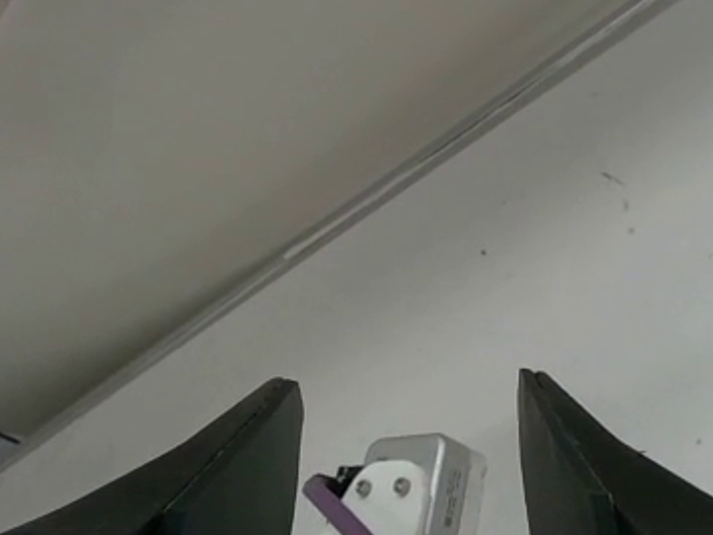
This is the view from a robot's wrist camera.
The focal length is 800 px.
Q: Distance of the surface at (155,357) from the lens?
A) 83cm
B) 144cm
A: A) 83cm
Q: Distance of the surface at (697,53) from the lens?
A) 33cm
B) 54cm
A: B) 54cm
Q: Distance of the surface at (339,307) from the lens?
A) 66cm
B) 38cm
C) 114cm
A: A) 66cm
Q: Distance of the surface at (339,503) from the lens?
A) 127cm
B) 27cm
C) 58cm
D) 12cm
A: B) 27cm
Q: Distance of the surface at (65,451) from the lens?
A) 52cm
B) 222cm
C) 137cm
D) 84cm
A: D) 84cm
